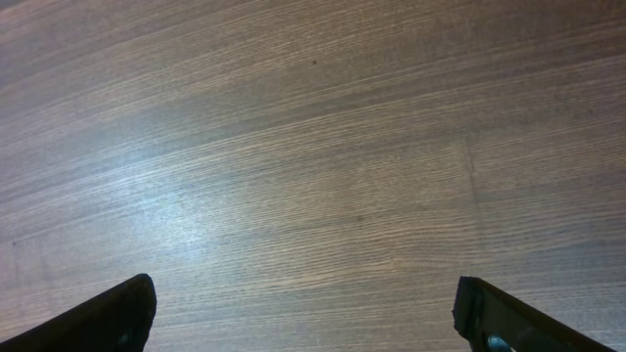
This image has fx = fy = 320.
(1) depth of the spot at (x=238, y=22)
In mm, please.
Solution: 320 mm
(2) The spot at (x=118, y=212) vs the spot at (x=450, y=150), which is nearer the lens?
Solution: the spot at (x=450, y=150)
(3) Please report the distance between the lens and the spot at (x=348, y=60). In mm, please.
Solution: 294 mm
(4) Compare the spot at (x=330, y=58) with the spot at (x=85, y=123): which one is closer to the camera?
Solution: the spot at (x=330, y=58)
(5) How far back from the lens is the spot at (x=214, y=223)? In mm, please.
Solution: 307 mm
